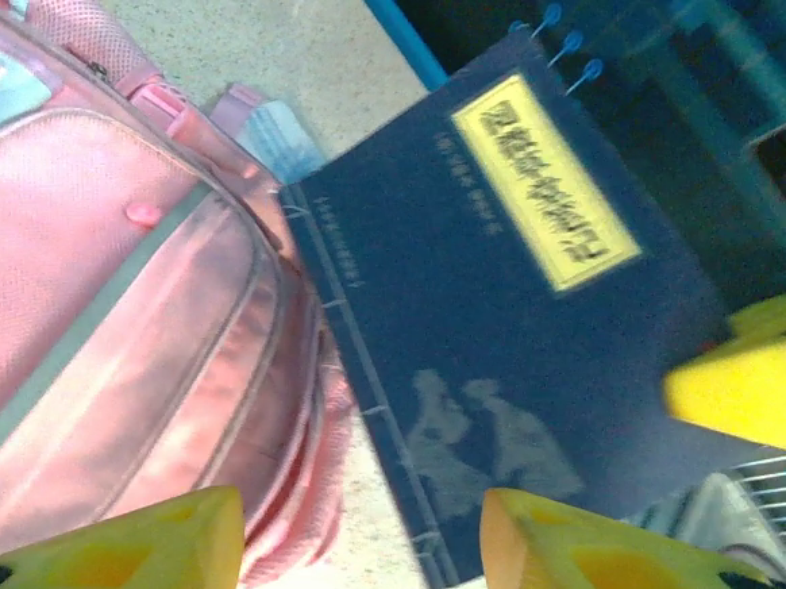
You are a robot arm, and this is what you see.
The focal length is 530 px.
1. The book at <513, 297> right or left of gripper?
Right
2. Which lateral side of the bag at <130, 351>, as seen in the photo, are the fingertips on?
Right
